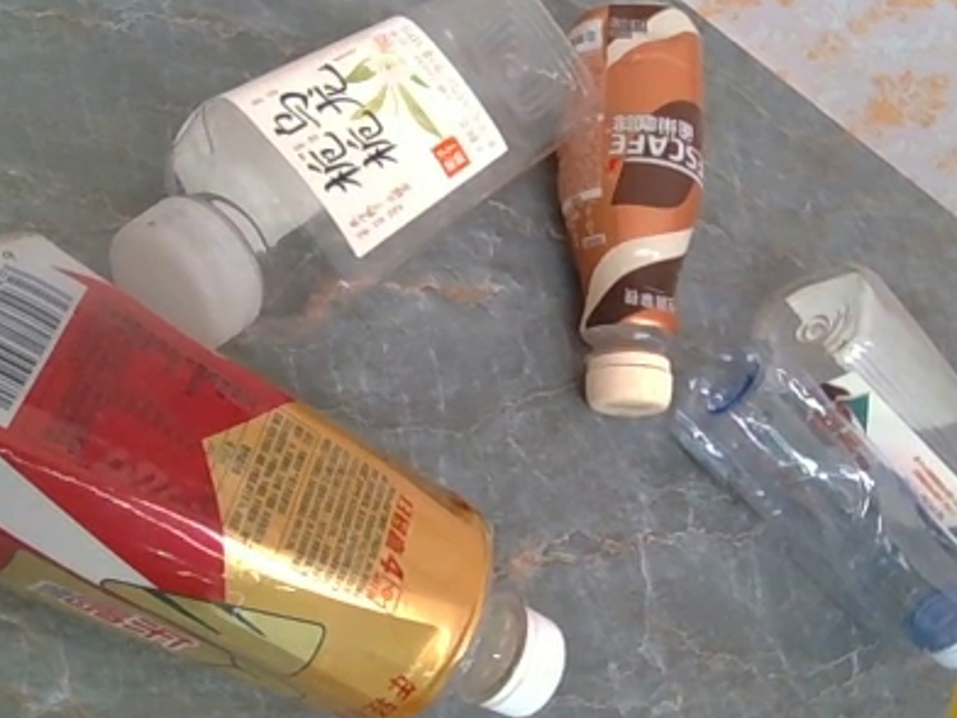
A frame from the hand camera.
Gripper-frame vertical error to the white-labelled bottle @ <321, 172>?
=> 2 millimetres up.
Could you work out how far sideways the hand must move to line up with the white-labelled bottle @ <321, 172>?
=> 40 millimetres to the left.
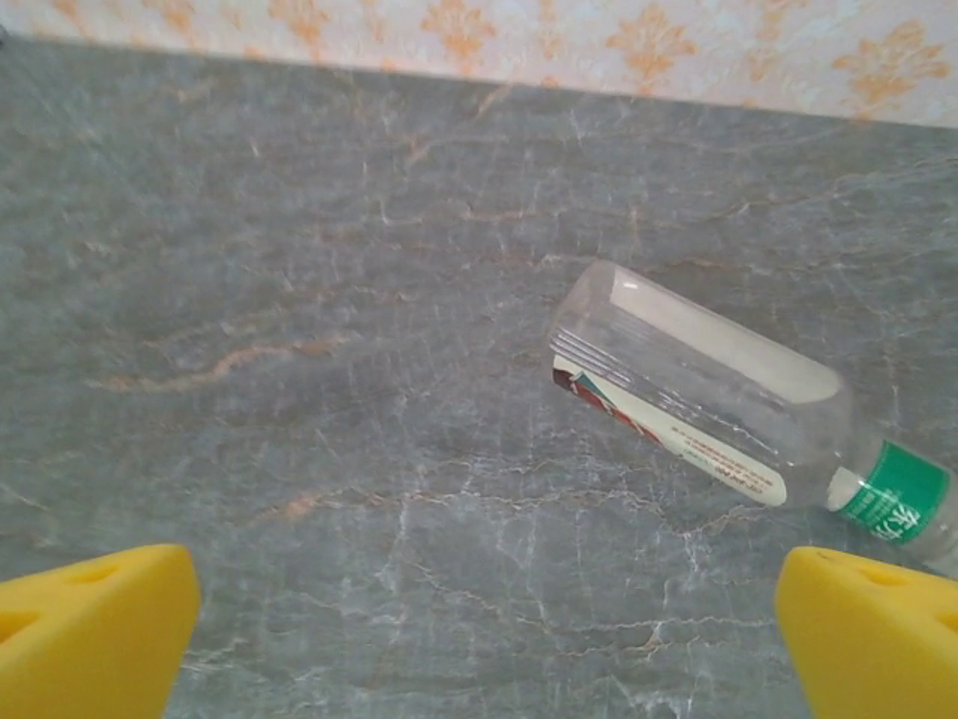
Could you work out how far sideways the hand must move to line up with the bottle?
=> 113 millimetres to the right.
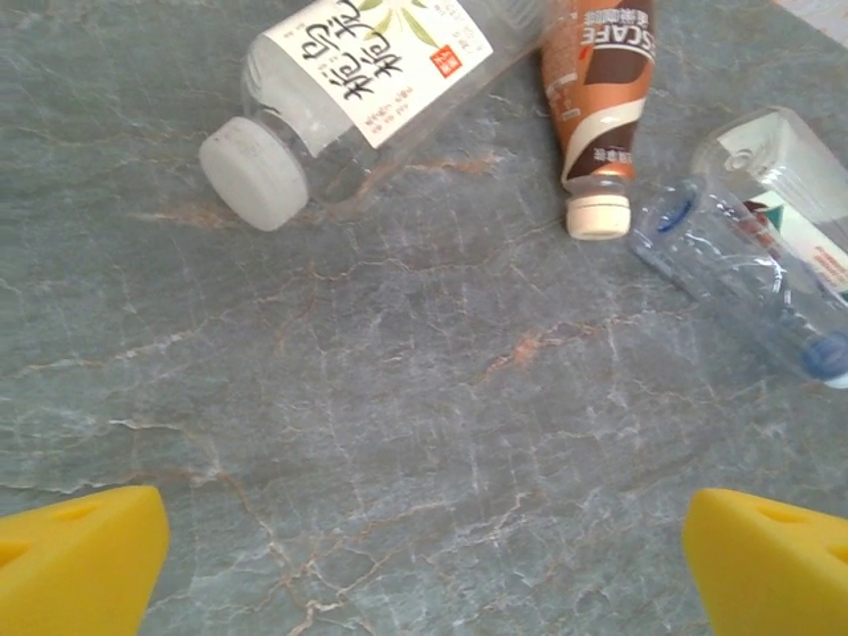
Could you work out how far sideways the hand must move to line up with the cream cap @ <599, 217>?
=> 91 millimetres to the right.
